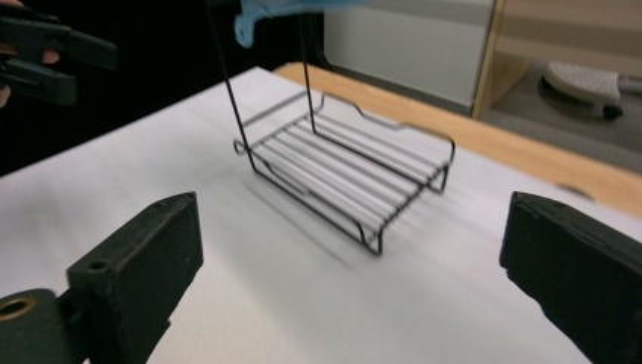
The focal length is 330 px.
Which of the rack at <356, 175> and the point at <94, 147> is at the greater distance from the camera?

point at <94, 147>

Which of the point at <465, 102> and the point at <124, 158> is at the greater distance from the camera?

point at <465, 102>

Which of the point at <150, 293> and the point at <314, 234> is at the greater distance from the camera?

point at <314, 234>

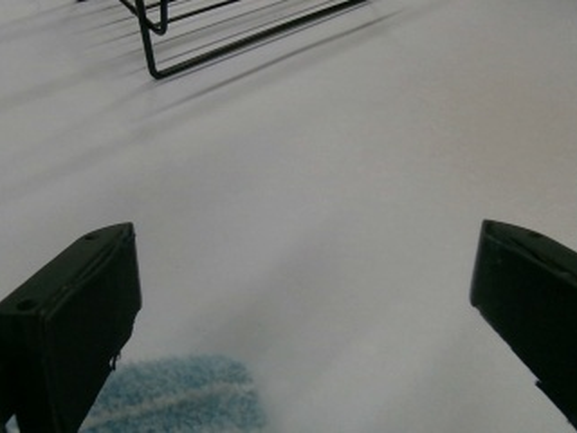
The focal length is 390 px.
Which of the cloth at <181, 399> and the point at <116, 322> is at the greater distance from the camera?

cloth at <181, 399>

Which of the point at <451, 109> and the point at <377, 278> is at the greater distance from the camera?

point at <451, 109>

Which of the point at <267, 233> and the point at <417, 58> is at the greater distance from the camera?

point at <417, 58>

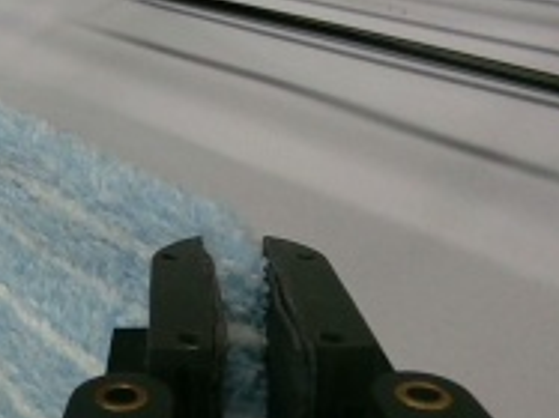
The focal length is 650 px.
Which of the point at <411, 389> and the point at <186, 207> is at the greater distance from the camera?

point at <186, 207>

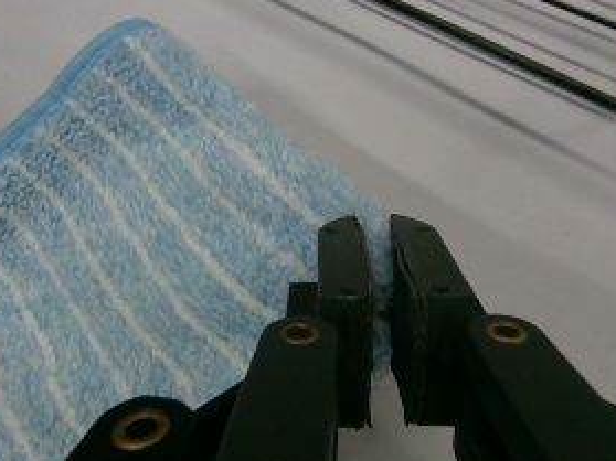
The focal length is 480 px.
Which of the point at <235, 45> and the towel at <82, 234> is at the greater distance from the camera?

point at <235, 45>

